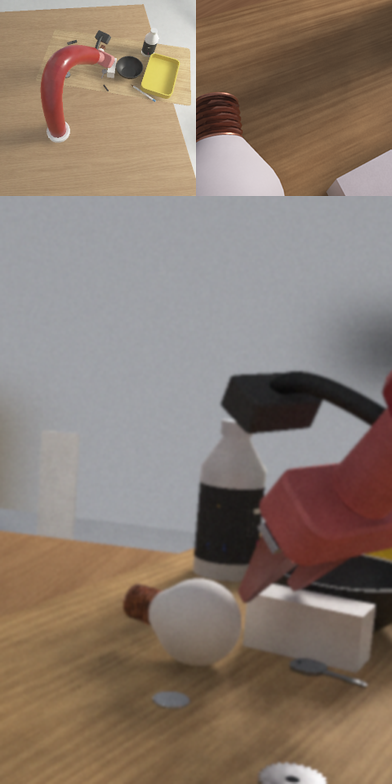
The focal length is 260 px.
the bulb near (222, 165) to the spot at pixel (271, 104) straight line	7.9 cm.
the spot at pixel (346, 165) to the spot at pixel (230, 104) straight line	8.3 cm.
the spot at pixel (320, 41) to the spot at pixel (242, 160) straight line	13.1 cm.
